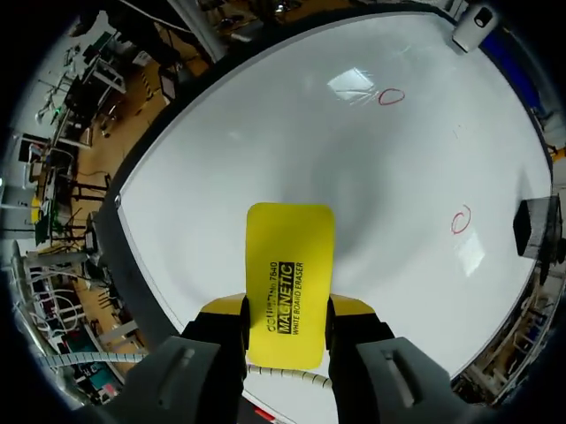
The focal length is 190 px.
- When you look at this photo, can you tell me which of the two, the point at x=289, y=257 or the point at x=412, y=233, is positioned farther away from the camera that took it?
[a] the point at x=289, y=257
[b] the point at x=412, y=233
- b
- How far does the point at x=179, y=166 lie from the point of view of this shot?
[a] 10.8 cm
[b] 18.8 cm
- b
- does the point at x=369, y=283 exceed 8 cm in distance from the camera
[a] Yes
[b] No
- a
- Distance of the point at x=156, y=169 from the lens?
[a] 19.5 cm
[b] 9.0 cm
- a
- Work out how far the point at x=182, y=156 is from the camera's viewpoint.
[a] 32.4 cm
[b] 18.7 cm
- b
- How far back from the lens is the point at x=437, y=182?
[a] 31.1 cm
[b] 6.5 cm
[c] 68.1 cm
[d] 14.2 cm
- d
